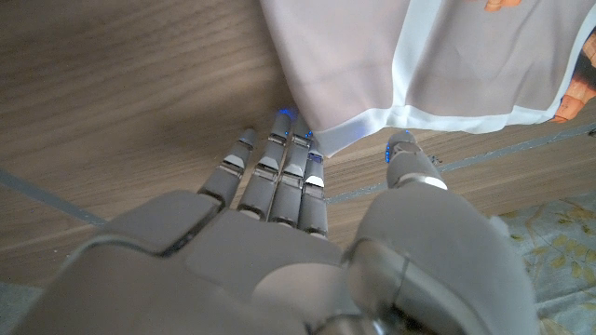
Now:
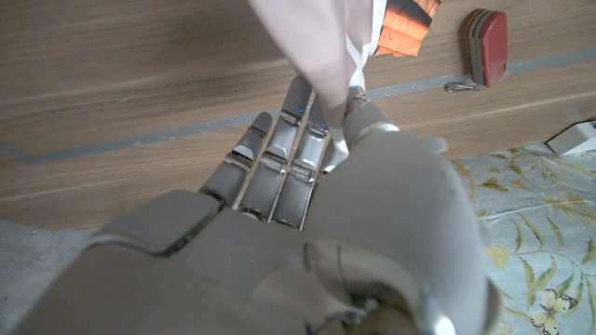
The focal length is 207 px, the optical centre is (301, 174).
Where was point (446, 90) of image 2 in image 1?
[591, 135]
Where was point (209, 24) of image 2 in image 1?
hidden
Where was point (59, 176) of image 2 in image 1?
hidden
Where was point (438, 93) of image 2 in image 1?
[578, 139]
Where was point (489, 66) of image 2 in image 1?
out of view
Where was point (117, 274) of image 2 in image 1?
on the gripper
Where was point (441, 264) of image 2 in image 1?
moved
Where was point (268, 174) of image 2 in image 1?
moved
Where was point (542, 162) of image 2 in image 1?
out of view
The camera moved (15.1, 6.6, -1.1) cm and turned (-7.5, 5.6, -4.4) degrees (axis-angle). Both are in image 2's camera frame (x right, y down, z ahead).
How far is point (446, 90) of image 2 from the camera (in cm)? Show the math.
Match in image 1: (591, 135)
Lens distortion: small, but non-square pixels can throw off triangulation
Estimated depth ≈ 33.9 cm
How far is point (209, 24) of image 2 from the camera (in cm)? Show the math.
Match in image 1: hidden, so can't triangulate
Estimated depth ≈ 21.0 cm
